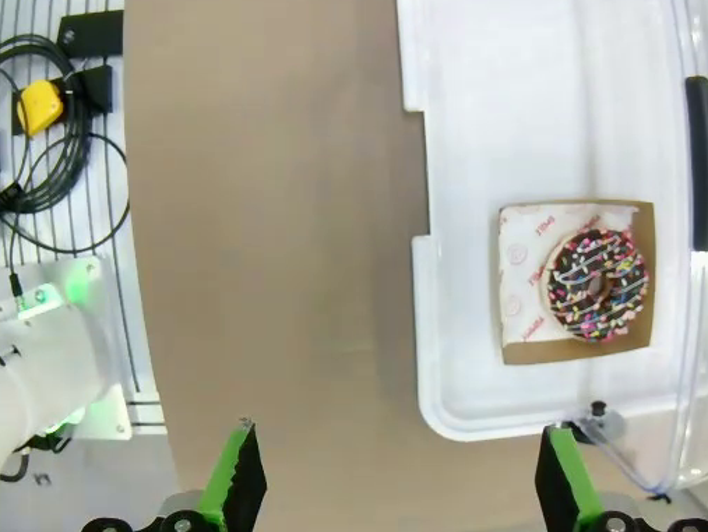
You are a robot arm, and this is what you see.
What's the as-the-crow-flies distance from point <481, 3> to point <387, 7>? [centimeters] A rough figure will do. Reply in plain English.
About 8 centimetres apart.

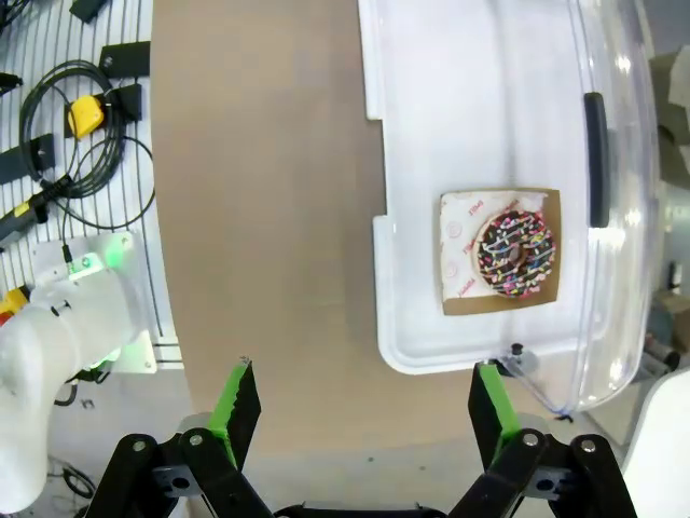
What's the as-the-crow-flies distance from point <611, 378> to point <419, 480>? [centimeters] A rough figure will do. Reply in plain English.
About 150 centimetres apart.

